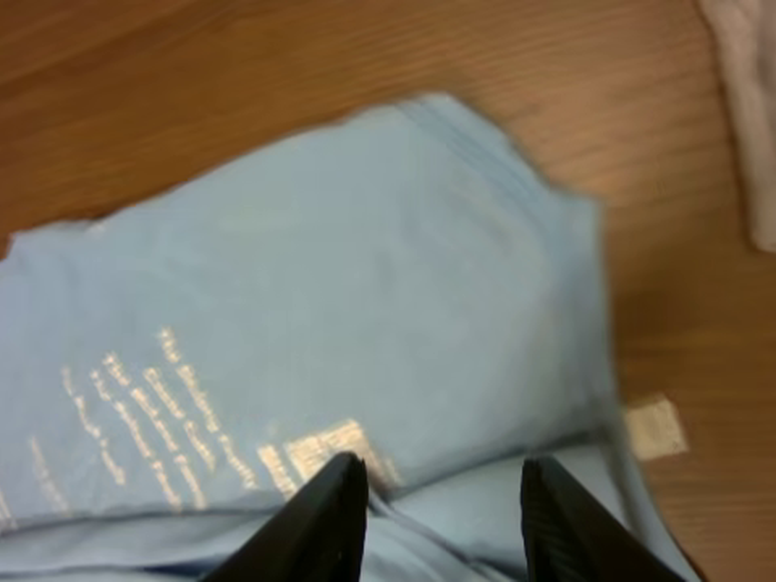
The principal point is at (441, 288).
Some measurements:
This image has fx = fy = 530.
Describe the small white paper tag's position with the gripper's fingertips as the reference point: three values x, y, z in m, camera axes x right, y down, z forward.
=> [0.102, 0.028, 0.157]
